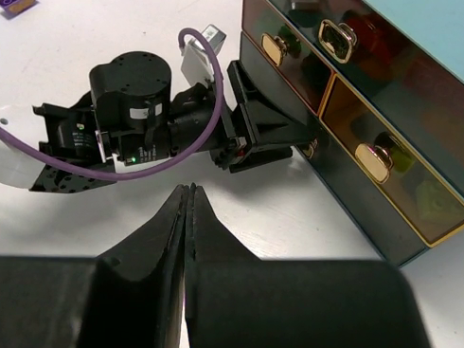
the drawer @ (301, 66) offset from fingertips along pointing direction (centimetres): 23.5
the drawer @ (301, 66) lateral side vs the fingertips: right
